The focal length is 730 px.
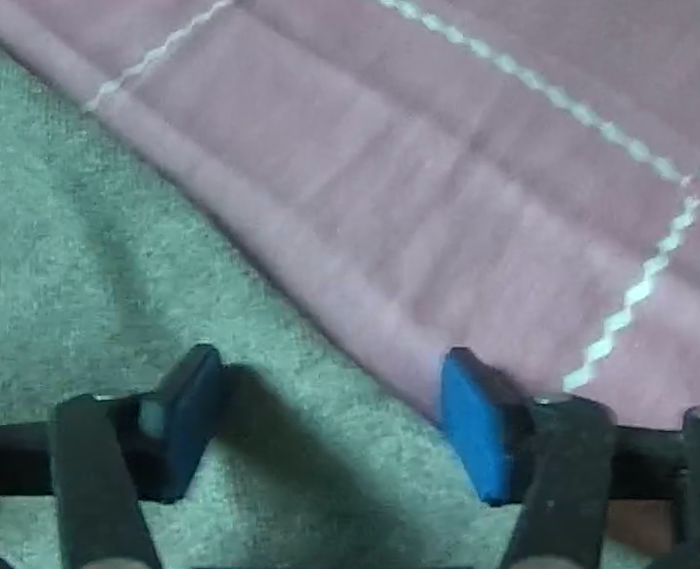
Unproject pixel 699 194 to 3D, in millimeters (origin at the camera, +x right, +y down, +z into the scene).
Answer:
(104, -25, 199)

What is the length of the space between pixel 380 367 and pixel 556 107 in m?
0.104

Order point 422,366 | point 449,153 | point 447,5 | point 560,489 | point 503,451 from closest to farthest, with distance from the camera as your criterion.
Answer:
point 560,489
point 503,451
point 422,366
point 449,153
point 447,5

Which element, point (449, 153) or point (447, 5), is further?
point (447, 5)

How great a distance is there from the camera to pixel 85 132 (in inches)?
7.33

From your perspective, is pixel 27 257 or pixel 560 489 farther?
pixel 27 257

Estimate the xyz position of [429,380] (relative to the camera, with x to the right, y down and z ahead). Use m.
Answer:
(0.018, 0.021, 0.161)

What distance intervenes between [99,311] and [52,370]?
18mm

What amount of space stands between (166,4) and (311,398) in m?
0.148

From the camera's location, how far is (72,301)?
159 mm

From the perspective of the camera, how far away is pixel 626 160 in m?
0.204

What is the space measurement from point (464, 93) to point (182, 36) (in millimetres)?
90

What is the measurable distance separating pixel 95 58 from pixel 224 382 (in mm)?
121

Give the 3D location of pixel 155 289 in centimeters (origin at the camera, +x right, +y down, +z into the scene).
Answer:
(-4.5, 0.2, 16.4)

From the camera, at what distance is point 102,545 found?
64mm

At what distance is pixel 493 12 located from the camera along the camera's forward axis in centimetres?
23.5

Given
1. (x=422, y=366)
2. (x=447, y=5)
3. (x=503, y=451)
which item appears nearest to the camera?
(x=503, y=451)

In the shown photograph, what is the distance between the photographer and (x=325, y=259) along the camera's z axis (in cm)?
17.6

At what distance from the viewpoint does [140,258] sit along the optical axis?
168 millimetres

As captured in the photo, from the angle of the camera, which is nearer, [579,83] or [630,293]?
[630,293]

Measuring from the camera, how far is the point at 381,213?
18.5cm

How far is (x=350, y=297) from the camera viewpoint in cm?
17.1

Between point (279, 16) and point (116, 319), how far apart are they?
0.390 feet
